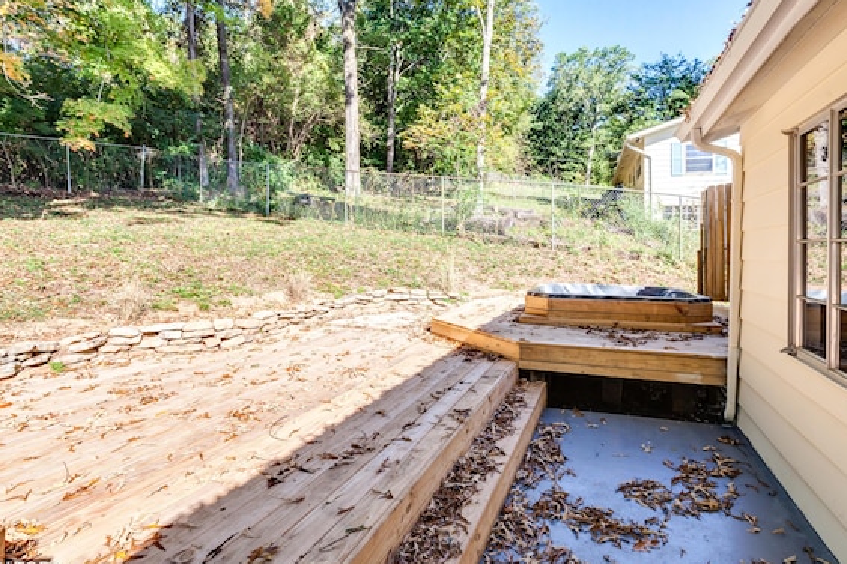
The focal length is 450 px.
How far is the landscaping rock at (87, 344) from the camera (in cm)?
377.0
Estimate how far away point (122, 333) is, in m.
3.994
